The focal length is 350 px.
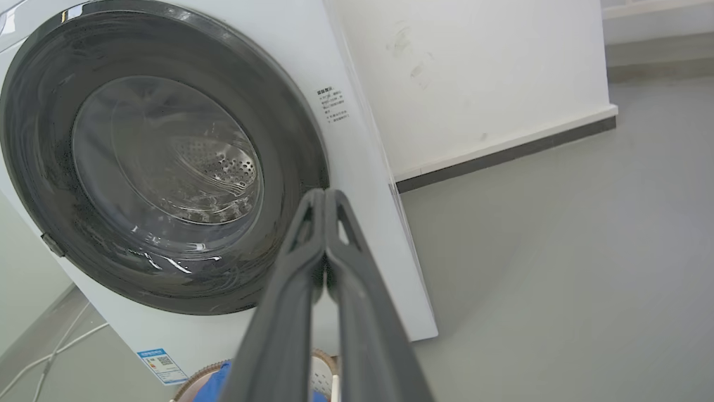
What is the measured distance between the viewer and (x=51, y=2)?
0.374m

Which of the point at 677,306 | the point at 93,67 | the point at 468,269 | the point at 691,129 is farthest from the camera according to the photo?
the point at 691,129

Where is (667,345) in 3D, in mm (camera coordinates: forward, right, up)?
(565, 465, -216)

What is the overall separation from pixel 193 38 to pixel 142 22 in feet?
0.204

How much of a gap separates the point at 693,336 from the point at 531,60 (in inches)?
29.06

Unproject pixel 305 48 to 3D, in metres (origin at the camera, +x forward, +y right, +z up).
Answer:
(0.408, -0.063, 0.186)

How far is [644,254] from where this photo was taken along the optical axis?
0.712 meters

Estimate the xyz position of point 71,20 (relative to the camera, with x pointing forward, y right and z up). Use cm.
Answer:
(35.1, -33.0, 20.8)

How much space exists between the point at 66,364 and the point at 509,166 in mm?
1500

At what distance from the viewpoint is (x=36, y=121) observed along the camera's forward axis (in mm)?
425

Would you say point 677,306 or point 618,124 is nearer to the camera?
point 677,306

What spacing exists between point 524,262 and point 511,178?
34.8cm

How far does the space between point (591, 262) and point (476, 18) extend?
0.660m

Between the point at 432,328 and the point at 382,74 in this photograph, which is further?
the point at 382,74

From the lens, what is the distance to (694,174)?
836 millimetres

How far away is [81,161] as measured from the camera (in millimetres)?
493

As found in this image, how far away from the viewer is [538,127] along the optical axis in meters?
1.094

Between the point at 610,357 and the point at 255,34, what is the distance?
0.700m

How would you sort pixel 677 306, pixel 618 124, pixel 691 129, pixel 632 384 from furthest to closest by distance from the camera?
pixel 618 124 > pixel 691 129 > pixel 677 306 > pixel 632 384

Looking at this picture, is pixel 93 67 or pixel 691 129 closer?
pixel 93 67

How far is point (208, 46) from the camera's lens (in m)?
0.366

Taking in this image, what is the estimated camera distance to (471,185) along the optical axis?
1.104m

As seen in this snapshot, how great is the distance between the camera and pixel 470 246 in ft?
2.903
